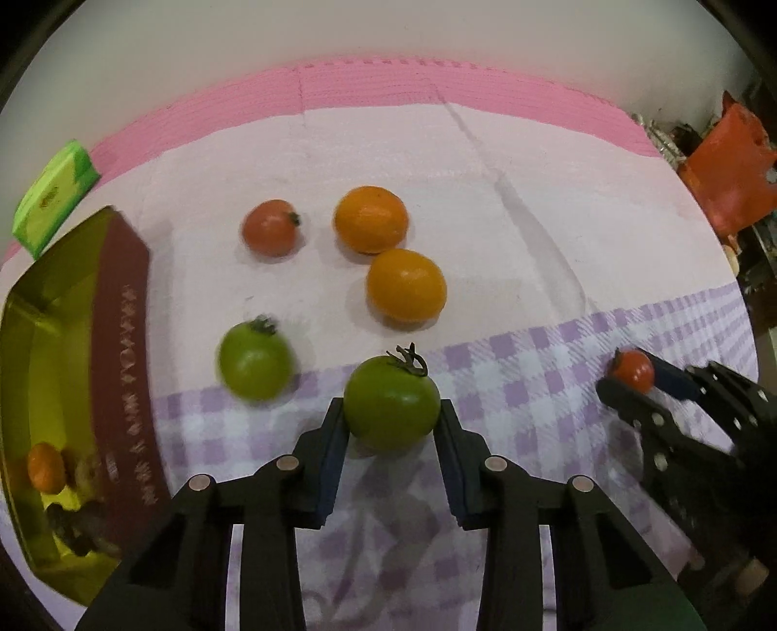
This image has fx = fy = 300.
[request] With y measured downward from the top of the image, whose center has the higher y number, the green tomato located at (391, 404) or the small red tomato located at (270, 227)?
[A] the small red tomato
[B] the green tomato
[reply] [B] the green tomato
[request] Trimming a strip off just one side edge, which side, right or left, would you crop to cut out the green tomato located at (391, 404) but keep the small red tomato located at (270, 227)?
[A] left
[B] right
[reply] [B] right
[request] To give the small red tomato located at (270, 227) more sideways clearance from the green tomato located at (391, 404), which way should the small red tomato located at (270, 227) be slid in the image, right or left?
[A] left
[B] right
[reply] [A] left
